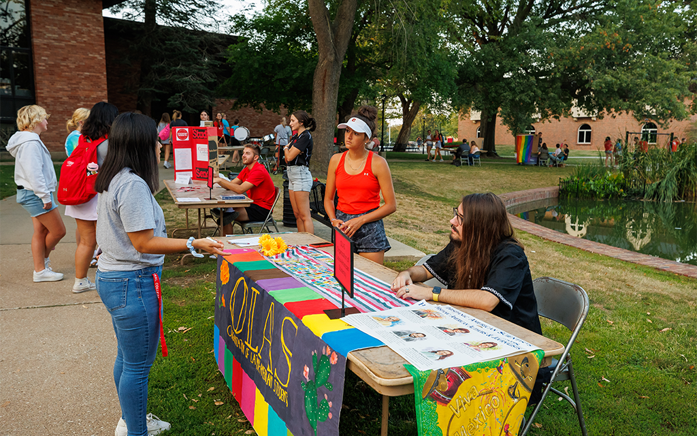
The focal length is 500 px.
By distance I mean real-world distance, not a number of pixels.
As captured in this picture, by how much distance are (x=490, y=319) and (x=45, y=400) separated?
285 cm

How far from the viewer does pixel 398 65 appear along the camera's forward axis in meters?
18.5

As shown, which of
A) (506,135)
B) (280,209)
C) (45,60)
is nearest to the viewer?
(280,209)

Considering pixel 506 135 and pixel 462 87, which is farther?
pixel 506 135

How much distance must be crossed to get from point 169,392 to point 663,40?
28708 mm

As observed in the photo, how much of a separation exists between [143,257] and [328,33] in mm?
12375

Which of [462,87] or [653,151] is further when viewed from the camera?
[462,87]

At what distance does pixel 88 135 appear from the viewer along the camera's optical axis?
173 inches

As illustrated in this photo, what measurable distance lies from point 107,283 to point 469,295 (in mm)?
1765

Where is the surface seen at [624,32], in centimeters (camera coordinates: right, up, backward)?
(1283, 862, -2345)

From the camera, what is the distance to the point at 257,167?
6.51 meters

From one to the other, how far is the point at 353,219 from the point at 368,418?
152 centimetres

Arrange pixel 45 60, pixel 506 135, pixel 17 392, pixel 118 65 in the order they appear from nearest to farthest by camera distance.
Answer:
pixel 17 392 < pixel 45 60 < pixel 118 65 < pixel 506 135

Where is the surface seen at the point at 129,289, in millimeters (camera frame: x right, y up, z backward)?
(-1064, -346, -2453)

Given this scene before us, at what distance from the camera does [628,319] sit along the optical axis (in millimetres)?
4980

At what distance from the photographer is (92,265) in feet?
20.1

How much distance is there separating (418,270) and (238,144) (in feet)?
67.3

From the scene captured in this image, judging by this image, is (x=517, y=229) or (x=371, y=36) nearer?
(x=517, y=229)

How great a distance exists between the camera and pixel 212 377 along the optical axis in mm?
3631

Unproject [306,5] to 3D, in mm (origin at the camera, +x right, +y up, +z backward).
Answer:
(-1622, 8243, -19547)

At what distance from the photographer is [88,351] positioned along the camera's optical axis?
393 cm

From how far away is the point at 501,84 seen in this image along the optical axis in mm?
25047

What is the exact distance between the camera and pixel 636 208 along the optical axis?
14352 mm
